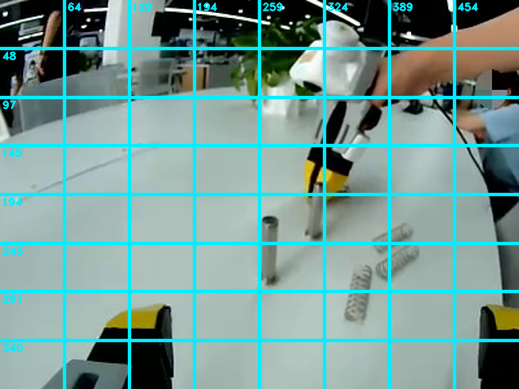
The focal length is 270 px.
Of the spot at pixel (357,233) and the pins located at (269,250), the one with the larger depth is the spot at pixel (357,233).
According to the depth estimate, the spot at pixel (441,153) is 57.6 centimeters from the camera.
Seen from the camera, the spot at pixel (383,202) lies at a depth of 34.2 centimeters.
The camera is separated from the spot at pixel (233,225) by 29.0 centimeters.
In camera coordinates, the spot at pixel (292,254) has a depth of 24.9 centimeters.
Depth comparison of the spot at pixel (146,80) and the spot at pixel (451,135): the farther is the spot at pixel (146,80).
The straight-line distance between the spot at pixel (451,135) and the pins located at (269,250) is 94.5 centimeters.
